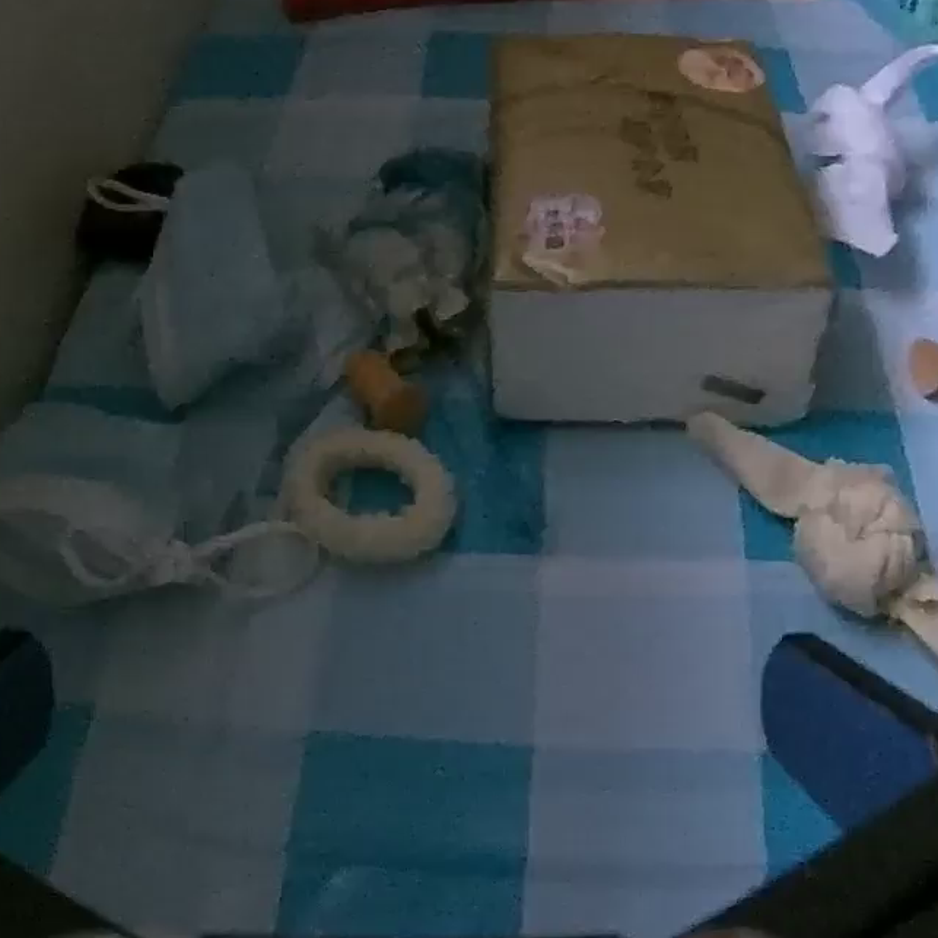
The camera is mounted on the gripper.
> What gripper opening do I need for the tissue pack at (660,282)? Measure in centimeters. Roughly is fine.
9 centimeters
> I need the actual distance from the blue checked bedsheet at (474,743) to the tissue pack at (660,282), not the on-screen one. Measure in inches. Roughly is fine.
5 inches
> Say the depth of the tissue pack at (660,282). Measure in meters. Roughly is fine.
0.27 meters
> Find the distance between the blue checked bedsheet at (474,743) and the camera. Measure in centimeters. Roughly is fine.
25 centimeters
